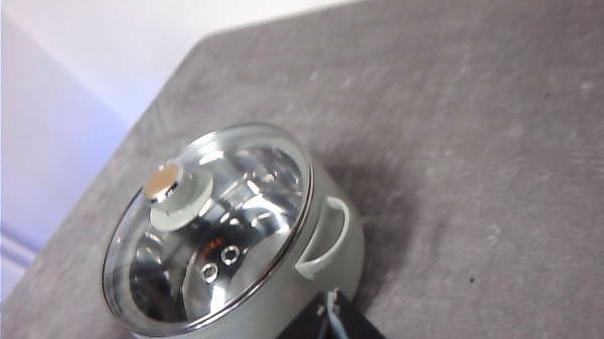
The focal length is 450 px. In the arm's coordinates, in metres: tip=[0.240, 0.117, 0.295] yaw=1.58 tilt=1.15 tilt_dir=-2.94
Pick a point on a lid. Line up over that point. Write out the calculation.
Lid: at (213, 219)
Spot straight below the gripper: below the picture
Offset right in the picture ≈ -0.230 m
Offset up in the picture ≈ 0.276 m
Picture right, in the arm's axes = (cos(yaw), sin(yaw)) = (cos(1.58), sin(1.58)) = (-0.009, 1.000)
Picture up, in the arm's axes = (-sin(yaw), cos(yaw)) = (-1.000, -0.009)
Move = offset right * picture right + offset up * picture up = -0.230 * (-0.009, 1.000) + 0.276 * (-1.000, -0.009) = (-0.274, -0.232) m
Target = tip + move = (0.240, 0.117) + (-0.274, -0.232) = (-0.034, -0.115) m
Length of the move = sqrt((-0.274)^2 + (-0.232)^2) = 0.359 m
Lined up already (within 0.02 m)? 0.359 >= 0.02, so no
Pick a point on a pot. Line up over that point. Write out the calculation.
Pot: at (240, 227)
Spot straight below the gripper: below the picture
Offset right in the picture ≈ -0.215 m
Offset up in the picture ≈ 0.283 m
Picture right, in the arm's axes = (cos(yaw), sin(yaw)) = (cos(1.58), sin(1.58)) = (-0.009, 1.000)
Picture up, in the arm's axes = (-sin(yaw), cos(yaw)) = (-1.000, -0.009)
Move = offset right * picture right + offset up * picture up = -0.215 * (-0.009, 1.000) + 0.283 * (-1.000, -0.009) = (-0.281, -0.218) m
Target = tip + move = (0.240, 0.117) + (-0.281, -0.218) = (-0.041, -0.101) m
Length of the move = sqrt((-0.281)^2 + (-0.218)^2) = 0.356 m
Lined up already (within 0.02 m)? 0.356 >= 0.02, so no
